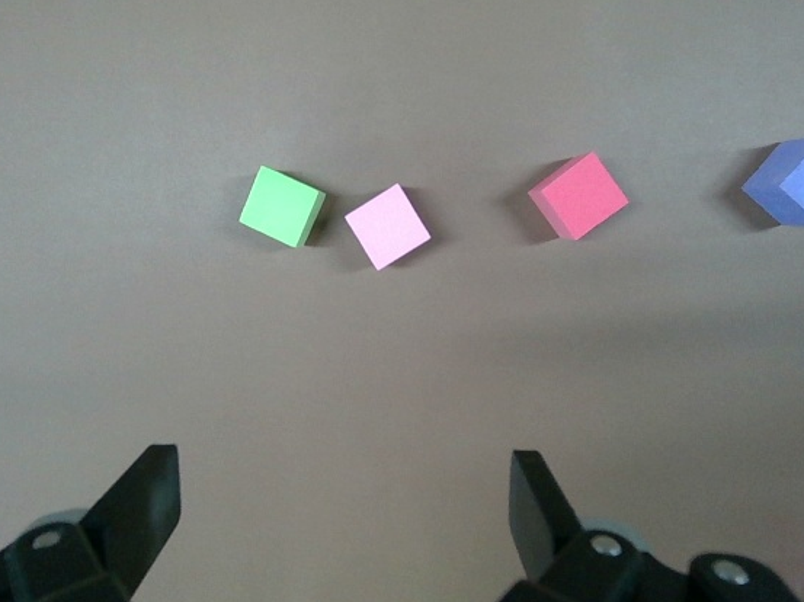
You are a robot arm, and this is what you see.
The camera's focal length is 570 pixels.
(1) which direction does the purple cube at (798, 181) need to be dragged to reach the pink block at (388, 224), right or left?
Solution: left
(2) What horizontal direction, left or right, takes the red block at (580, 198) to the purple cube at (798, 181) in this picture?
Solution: right
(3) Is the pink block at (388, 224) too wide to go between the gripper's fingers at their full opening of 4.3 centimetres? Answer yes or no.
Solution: yes
